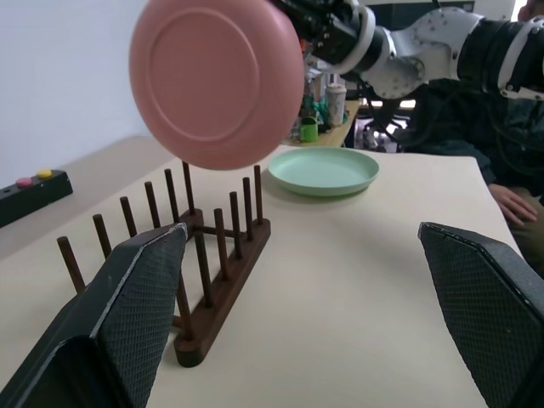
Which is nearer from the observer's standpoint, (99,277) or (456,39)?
(99,277)

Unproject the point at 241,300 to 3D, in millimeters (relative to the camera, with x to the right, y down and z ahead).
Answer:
(-32, 94, 332)

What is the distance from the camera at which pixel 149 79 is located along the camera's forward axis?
0.961 feet

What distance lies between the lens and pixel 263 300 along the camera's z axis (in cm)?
33.1

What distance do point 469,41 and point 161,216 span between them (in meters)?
0.420

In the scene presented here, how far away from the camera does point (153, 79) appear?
0.962ft

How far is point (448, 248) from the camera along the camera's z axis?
0.287 feet

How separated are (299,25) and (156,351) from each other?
29.9 centimetres

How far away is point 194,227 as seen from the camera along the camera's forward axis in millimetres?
420

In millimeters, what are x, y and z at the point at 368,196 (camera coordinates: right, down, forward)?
(145, -13, 516)

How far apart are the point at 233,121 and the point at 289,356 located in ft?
0.670

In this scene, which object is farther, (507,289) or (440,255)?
(440,255)

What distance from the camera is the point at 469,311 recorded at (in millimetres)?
77

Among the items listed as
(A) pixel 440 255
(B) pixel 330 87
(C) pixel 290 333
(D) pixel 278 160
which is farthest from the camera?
(B) pixel 330 87

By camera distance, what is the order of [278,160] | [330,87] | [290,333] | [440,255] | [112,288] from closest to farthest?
[112,288]
[440,255]
[290,333]
[278,160]
[330,87]

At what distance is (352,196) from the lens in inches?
20.34

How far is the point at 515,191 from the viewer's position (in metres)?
0.915

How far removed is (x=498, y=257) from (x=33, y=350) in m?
0.091

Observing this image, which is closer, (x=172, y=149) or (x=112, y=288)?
(x=112, y=288)

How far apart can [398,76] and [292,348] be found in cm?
28.3

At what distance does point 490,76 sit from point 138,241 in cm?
33.6

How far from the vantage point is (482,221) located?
44.1cm

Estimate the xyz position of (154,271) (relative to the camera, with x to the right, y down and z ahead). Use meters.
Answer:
(-0.028, 0.015, 0.078)
